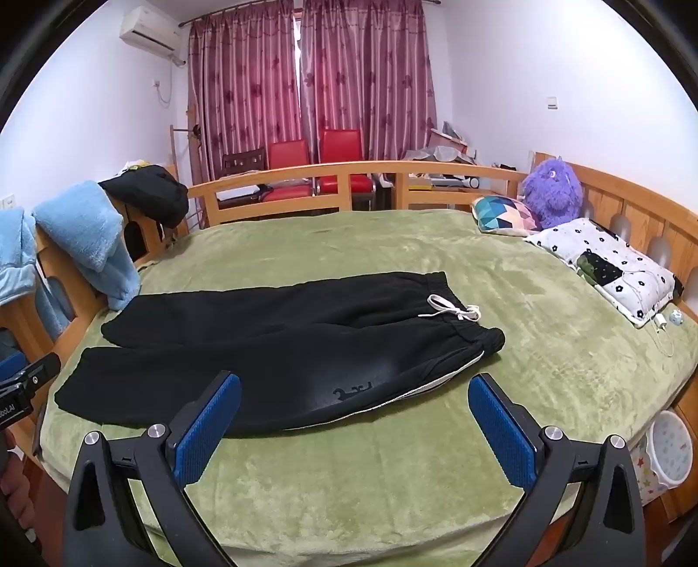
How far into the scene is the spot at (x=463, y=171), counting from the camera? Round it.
45 inches.
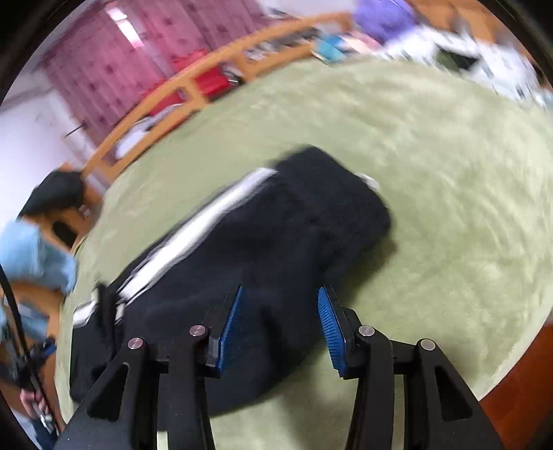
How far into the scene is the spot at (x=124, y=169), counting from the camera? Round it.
36 inches.
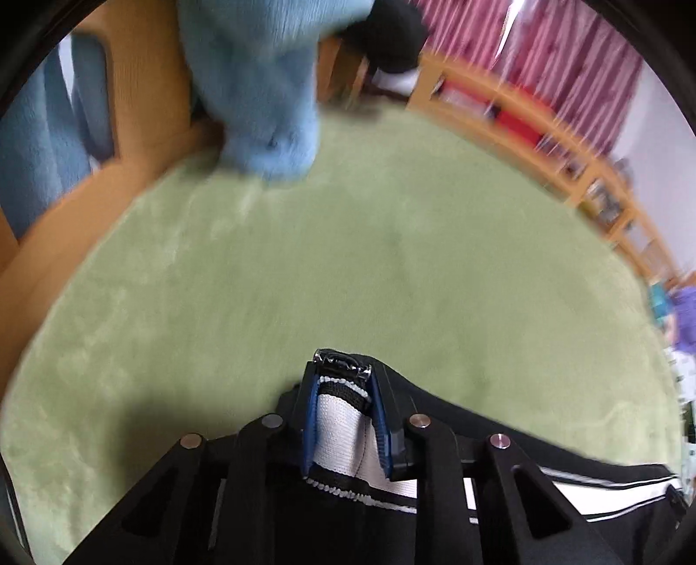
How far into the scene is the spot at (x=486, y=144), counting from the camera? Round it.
27 inches.
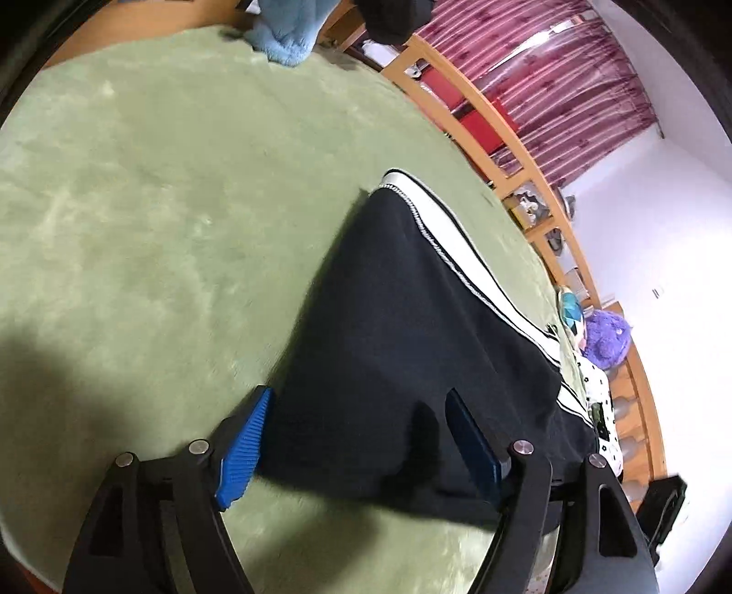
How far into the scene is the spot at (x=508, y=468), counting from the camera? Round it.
3 inches.
